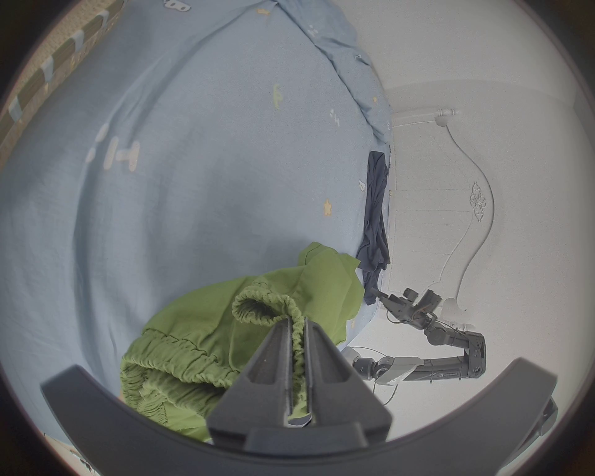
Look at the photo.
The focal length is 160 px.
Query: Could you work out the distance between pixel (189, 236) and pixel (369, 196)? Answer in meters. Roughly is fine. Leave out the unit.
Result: 0.57
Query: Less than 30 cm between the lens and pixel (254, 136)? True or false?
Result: true
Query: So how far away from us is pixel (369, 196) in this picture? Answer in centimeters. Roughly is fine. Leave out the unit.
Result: 55
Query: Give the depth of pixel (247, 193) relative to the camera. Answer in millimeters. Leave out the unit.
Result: 183
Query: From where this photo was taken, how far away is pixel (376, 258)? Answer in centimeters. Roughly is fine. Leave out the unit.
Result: 51
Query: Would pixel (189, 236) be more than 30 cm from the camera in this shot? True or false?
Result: false
